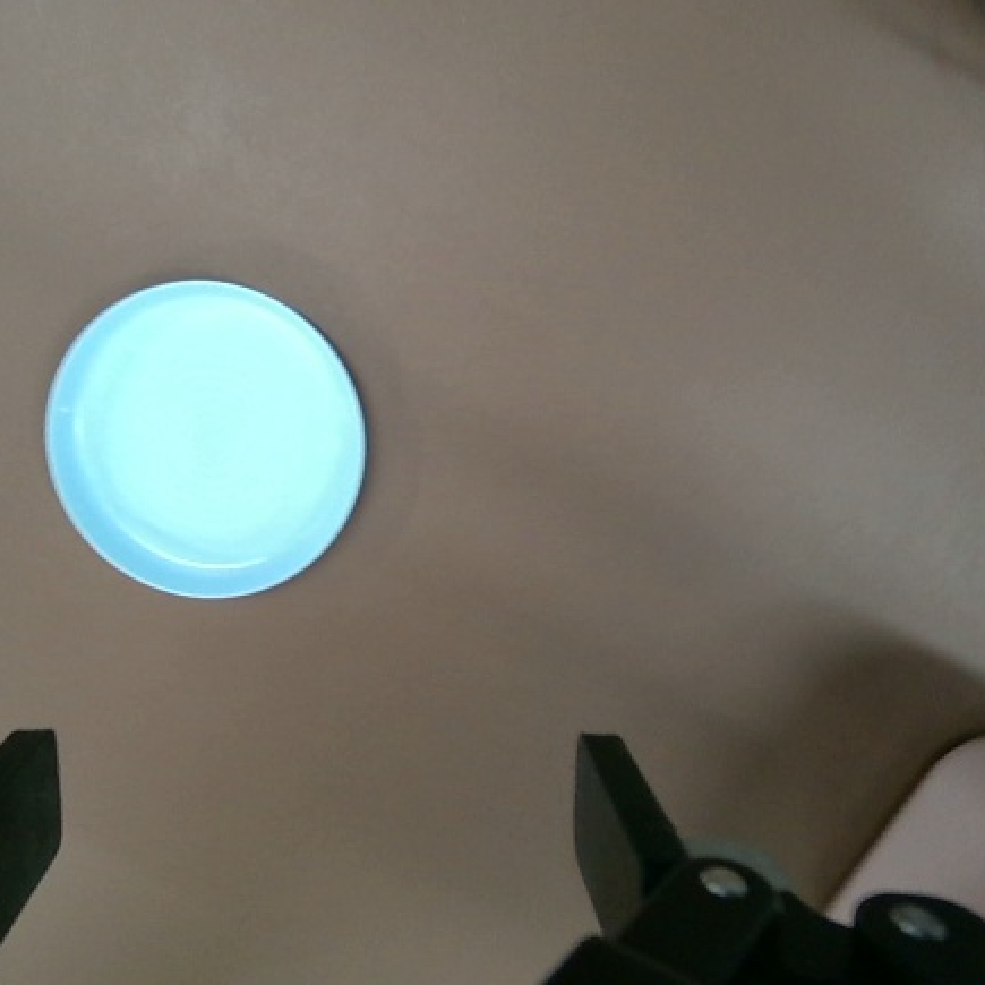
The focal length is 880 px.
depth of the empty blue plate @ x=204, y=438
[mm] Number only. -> 517
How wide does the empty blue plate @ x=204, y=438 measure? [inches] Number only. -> 7.4
